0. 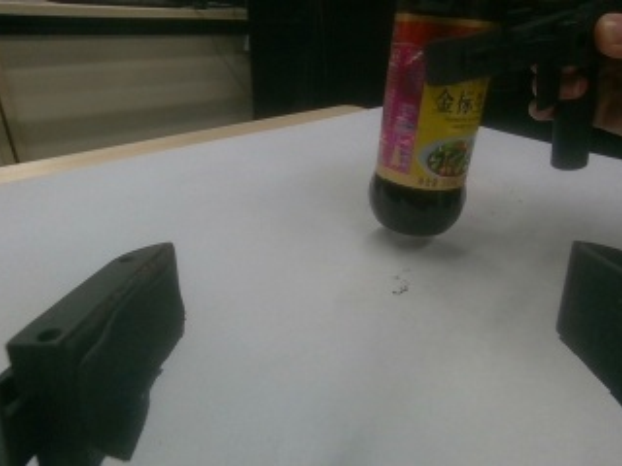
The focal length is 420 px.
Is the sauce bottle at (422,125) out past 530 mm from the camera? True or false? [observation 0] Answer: false
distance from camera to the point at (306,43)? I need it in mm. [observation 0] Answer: around 1421 mm
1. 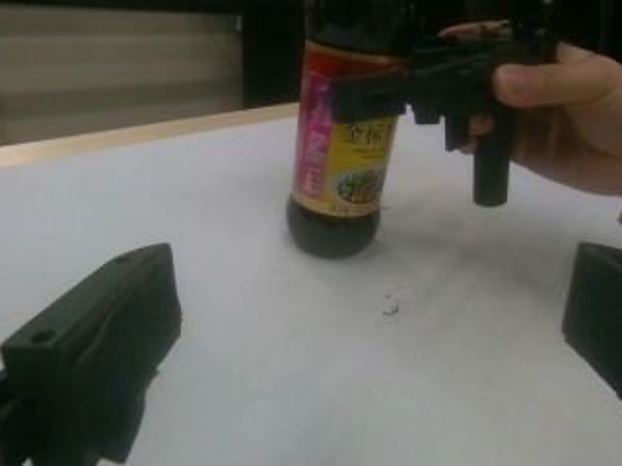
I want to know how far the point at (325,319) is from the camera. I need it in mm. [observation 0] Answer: around 234 mm
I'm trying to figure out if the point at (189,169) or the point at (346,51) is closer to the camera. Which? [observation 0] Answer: the point at (189,169)
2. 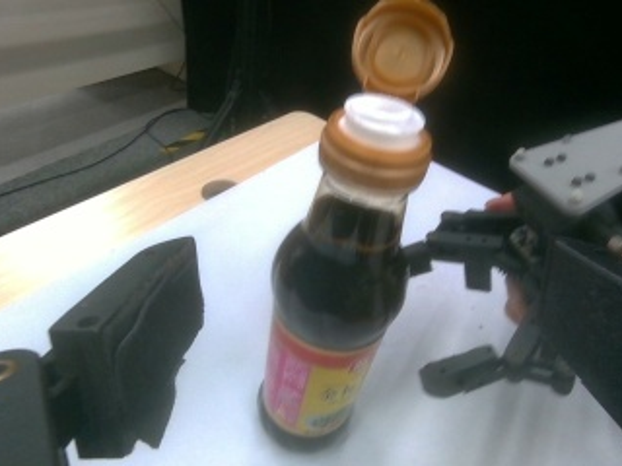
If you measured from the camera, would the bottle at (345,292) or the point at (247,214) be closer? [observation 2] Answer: the bottle at (345,292)
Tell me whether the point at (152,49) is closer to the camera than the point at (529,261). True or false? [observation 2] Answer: false
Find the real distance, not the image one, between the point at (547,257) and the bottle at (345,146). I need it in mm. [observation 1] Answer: around 194 mm
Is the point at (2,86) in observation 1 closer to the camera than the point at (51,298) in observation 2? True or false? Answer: false
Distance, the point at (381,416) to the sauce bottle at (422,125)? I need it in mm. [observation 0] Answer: around 163 mm
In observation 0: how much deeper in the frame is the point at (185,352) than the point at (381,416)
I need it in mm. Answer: around 28 mm
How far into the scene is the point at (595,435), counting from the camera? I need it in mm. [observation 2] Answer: around 323 mm
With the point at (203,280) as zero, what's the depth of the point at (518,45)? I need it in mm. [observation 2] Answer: around 397 mm
